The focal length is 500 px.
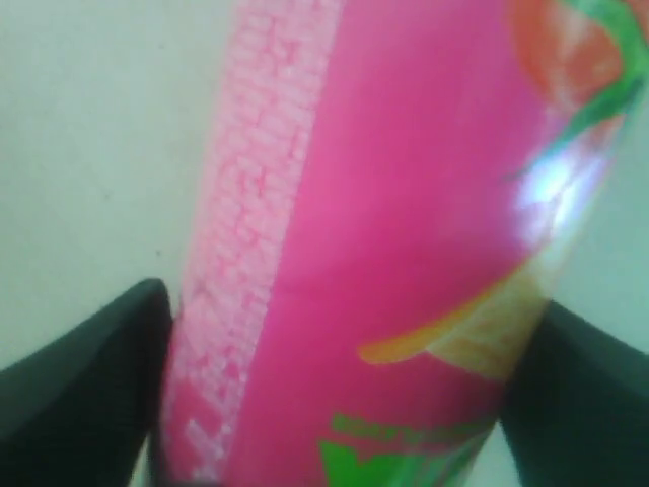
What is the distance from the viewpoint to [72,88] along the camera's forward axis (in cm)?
13.4

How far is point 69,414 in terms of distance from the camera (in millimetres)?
74

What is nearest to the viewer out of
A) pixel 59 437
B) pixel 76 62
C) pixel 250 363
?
pixel 59 437

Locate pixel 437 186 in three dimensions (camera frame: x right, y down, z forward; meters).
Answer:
(0.017, -0.005, 0.074)

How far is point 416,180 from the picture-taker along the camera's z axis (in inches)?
2.91

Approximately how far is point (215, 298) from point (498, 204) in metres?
0.048

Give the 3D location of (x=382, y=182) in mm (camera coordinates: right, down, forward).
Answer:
(9, -6, 74)

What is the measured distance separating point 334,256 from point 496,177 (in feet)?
0.089

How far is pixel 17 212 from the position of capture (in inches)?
5.74

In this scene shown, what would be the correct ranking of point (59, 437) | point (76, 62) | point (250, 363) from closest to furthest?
point (59, 437)
point (250, 363)
point (76, 62)

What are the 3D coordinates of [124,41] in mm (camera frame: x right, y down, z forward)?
(-51, -46, 129)

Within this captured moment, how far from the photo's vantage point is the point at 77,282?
5.96 inches

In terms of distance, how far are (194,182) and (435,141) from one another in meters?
0.084

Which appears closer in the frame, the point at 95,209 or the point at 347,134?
the point at 347,134

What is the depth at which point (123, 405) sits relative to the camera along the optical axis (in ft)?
0.233

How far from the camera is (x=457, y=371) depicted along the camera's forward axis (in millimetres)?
81

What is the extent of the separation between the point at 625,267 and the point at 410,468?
9.2 cm

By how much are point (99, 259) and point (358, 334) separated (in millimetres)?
101

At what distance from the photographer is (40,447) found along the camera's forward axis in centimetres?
5.7

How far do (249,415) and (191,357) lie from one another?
1.4 centimetres

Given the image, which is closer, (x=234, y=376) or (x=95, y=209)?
(x=234, y=376)

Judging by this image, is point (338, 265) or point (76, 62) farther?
point (76, 62)

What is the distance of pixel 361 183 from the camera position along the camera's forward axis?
0.245 ft
